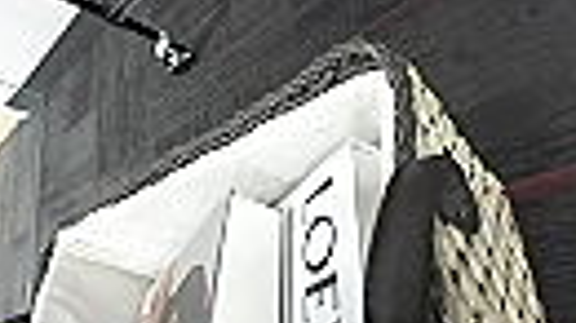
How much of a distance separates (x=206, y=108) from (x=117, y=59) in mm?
551

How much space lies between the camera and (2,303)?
167.1 centimetres

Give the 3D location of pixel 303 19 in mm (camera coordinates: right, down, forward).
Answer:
(31, -274, 756)

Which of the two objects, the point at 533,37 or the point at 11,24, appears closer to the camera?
the point at 533,37

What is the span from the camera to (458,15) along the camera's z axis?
1.791 ft

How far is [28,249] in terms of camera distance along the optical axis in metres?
1.556

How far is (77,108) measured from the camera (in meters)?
1.451

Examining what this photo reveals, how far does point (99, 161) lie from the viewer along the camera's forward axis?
4.141ft

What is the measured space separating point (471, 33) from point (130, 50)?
103.1cm

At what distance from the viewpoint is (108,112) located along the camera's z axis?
4.160 feet

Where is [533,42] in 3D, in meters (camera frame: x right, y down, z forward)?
(0.308, -0.150, 0.471)

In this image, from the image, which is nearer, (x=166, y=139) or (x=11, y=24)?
(x=166, y=139)

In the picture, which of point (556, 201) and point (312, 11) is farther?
point (312, 11)

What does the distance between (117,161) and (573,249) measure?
3.728 feet

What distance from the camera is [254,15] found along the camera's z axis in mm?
858

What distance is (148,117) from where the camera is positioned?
1098 millimetres

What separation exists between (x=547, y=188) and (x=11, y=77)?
1819mm

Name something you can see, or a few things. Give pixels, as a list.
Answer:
- magazine (316, 258)
